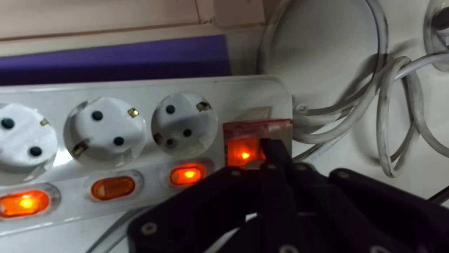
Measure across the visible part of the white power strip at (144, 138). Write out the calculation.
Physical size: about 7.2 cm
Edges: (142, 81), (147, 204)
Size in pixels = sqrt((147 - 142)^2 + (204 - 81)^2) = 123 px
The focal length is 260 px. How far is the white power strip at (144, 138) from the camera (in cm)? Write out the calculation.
Depth = focal length * physical size / size in pixels = 260 * 7.2 / 123 = 15.2 cm
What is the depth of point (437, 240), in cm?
8.8
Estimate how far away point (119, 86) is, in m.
0.135
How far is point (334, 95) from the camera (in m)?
0.244
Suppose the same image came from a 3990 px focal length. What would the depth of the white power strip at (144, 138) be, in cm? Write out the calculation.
Depth = focal length * physical size / size in pixels = 3990 * 7.2 / 123 = 233.6 cm
